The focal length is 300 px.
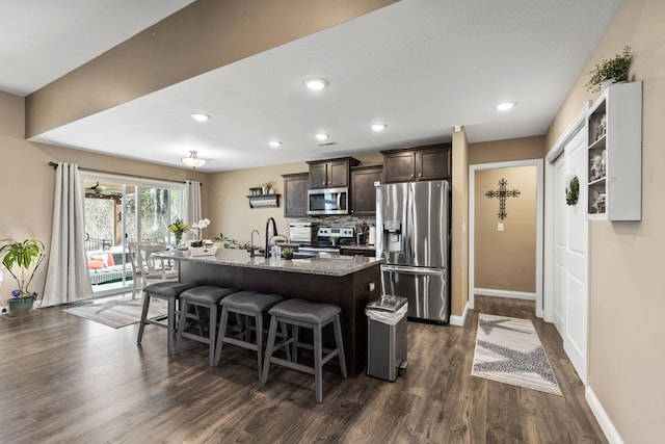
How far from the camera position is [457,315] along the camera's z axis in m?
3.88

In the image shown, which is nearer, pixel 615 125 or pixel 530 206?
pixel 615 125

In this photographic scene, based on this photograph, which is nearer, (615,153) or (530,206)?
(615,153)

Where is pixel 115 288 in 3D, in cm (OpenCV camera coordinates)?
(-396, 121, 554)

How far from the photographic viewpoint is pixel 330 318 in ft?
7.73

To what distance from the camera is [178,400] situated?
7.16 ft

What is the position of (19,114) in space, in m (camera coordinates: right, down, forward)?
(-4.38, -1.50, 4.25)

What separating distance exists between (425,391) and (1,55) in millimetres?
5188

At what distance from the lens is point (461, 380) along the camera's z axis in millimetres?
2506

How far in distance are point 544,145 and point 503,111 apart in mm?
1259

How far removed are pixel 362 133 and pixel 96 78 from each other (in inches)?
121

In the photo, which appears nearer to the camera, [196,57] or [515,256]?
[196,57]

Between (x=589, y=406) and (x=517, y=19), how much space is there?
8.58 ft

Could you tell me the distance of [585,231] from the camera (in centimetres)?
242

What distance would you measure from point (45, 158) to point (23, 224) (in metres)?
1.02

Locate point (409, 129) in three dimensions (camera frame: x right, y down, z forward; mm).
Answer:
(991, -1184, 3883)

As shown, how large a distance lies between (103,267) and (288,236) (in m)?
3.34

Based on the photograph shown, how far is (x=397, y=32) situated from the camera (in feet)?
6.27

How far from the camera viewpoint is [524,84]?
2.62 meters

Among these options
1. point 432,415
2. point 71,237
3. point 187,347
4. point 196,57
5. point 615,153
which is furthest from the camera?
point 71,237

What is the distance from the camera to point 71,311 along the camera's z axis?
4379 millimetres

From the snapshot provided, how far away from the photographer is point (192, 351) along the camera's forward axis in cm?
302

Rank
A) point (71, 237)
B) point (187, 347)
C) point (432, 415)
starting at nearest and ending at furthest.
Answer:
point (432, 415)
point (187, 347)
point (71, 237)
